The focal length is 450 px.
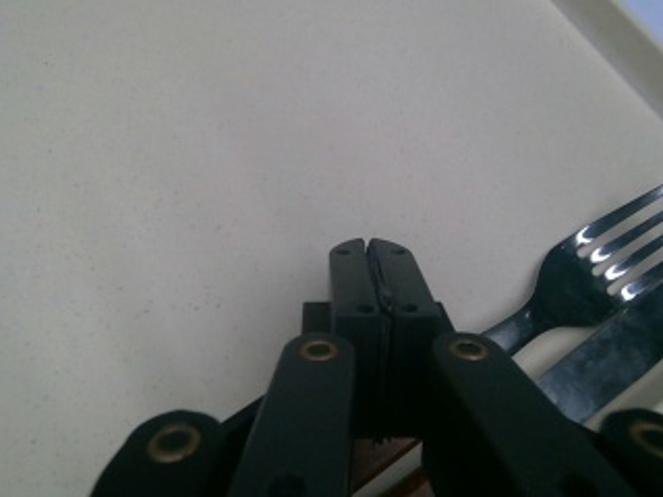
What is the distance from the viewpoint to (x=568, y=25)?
172 millimetres

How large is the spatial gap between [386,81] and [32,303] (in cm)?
11.8

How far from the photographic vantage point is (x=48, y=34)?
13.1 centimetres

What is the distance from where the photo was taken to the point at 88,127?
0.398 ft

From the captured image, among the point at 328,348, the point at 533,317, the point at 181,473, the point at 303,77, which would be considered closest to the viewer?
the point at 181,473

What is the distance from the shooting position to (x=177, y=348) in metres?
0.10

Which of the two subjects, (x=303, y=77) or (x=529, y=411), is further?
(x=303, y=77)

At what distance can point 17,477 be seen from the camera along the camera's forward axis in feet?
0.29

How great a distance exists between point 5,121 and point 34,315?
5.5 cm

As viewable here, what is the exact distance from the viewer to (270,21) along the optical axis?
0.485 ft

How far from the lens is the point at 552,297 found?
0.405 ft

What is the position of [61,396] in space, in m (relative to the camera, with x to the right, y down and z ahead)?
(-0.058, 0.032, 0.095)

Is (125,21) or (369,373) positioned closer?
(369,373)

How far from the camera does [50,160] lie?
116 mm

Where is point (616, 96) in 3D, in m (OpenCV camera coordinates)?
(0.103, -0.055, 0.162)

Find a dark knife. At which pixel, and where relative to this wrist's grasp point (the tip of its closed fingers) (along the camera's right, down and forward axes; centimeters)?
[641, 332], offset (7.5, 1.6, 0.7)

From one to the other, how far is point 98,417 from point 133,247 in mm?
39

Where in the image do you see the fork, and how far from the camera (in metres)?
(606, 253), 0.133 metres
